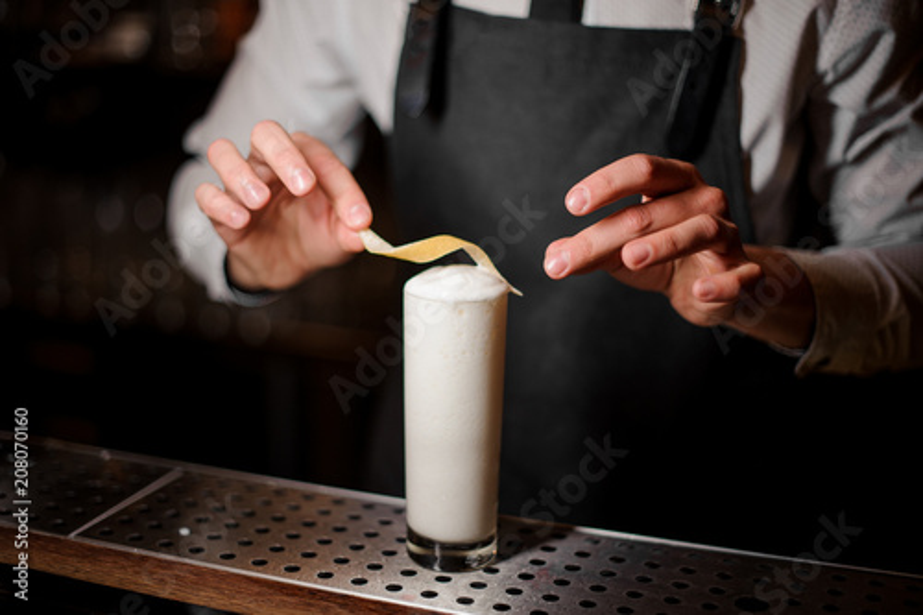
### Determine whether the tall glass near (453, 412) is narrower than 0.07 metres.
Yes.

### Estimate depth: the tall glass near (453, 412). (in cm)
71.1 centimetres.

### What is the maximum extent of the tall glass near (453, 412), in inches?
6.3 inches.

